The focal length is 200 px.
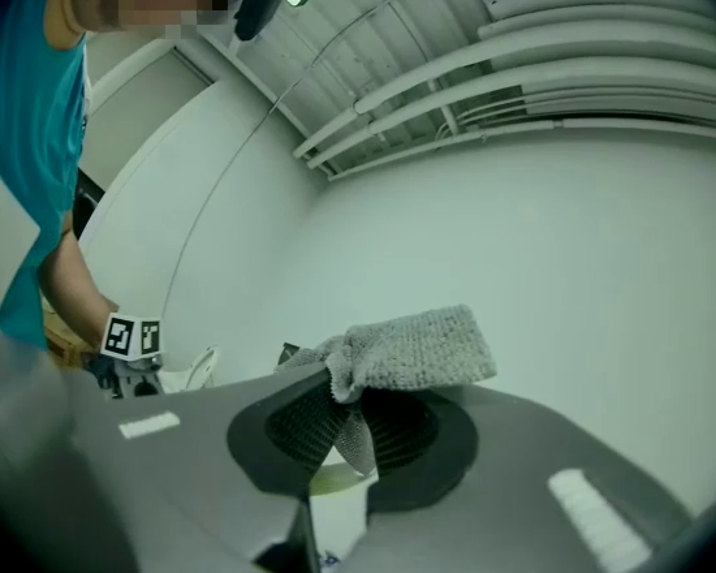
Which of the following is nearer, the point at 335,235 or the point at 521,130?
the point at 521,130

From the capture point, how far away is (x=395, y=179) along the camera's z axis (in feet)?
4.034

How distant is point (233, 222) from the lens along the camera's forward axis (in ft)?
4.890

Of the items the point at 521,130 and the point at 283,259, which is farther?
the point at 283,259

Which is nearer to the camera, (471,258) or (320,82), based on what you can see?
(471,258)

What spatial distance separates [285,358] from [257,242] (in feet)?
3.975

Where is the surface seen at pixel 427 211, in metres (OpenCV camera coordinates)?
(0.352, -0.373, 0.904)

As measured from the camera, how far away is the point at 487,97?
0.670 metres

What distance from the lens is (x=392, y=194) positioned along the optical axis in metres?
1.159

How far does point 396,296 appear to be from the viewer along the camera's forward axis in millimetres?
800

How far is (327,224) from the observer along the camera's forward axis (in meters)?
1.509

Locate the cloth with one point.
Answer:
(413,350)

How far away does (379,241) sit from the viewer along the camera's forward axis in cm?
102.7

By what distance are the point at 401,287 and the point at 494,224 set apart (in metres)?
0.455

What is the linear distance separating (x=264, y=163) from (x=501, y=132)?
6.258ft

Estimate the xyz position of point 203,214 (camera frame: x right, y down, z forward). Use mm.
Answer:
(-1288, -564, 1319)

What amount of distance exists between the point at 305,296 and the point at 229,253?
0.901m

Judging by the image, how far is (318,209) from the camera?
70.97 inches
